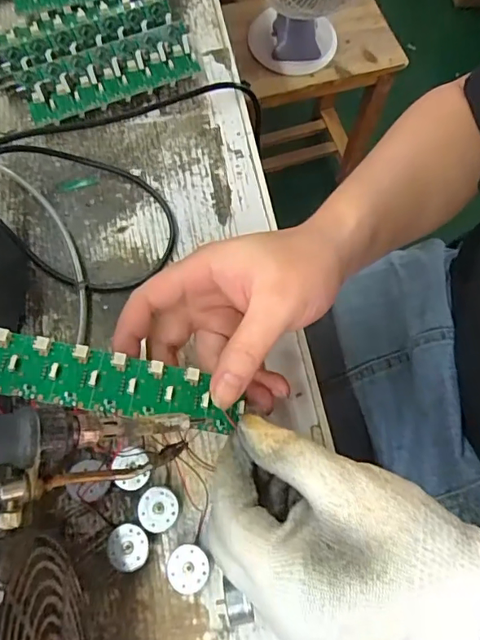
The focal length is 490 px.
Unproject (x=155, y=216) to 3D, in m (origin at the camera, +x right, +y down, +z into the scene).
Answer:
(-0.063, -0.077, 0.356)

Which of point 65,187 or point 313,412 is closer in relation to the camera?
point 313,412

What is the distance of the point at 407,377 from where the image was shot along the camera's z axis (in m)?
0.437

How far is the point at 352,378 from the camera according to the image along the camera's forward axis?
0.441 metres

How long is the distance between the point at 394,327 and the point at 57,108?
13.46 inches

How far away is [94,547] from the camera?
289 mm

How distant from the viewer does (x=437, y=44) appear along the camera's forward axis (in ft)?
4.153

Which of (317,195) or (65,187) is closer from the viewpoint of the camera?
(65,187)

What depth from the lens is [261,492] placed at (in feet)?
0.859

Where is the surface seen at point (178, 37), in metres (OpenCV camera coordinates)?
(-0.050, -0.226, 0.373)

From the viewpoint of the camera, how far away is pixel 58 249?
13.66 inches

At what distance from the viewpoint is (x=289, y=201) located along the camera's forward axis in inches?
42.88

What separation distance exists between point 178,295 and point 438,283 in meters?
0.281

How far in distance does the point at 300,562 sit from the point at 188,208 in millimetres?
244

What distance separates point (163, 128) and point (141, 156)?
0.101ft

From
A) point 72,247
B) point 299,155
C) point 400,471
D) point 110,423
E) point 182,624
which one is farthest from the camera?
point 299,155

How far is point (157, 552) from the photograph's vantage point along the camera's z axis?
11.43 inches

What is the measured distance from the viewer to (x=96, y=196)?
36.1 cm

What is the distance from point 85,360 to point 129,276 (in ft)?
0.328

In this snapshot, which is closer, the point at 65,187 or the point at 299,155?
the point at 65,187

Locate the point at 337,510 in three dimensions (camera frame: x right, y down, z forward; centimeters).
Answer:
(4.3, 8.3, 22.1)

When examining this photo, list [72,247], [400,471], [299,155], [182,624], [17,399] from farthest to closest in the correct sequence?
[299,155] > [400,471] > [72,247] > [182,624] > [17,399]

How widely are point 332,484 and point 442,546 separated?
0.050 m
